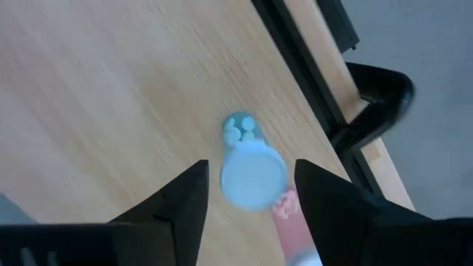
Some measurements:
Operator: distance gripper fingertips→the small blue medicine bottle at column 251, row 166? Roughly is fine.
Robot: 0.02 m
